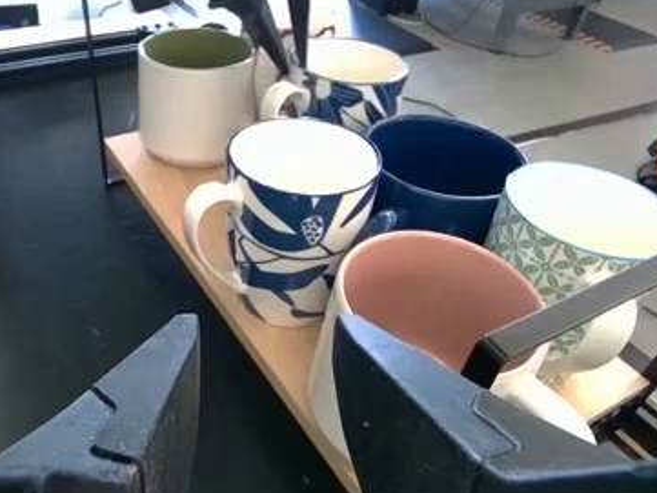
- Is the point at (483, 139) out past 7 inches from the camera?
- yes
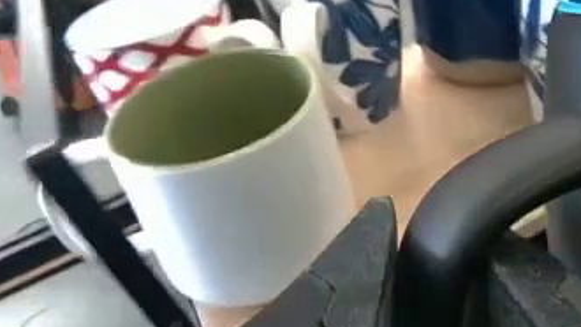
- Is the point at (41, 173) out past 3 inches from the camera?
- yes
